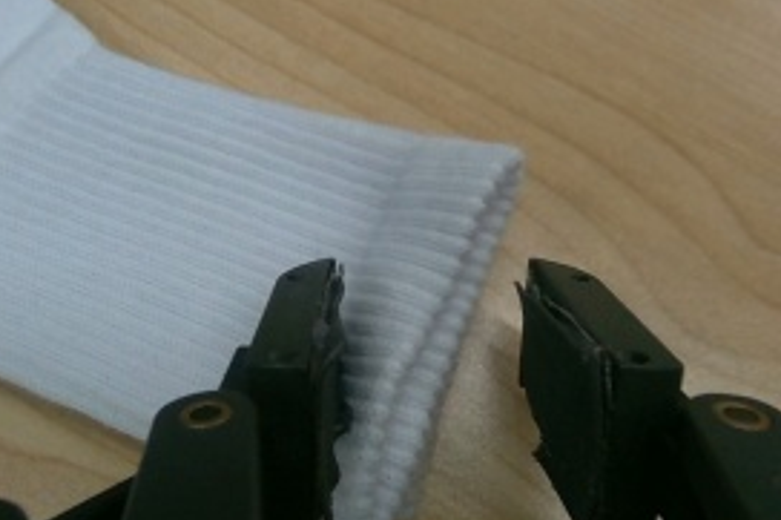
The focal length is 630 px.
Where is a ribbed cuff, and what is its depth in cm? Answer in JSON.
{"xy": [162, 185], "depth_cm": 13.2}
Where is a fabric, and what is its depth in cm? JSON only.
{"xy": [50, 208], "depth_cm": 13.3}
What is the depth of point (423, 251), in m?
0.118
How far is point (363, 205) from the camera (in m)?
0.126
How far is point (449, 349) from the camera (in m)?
0.117
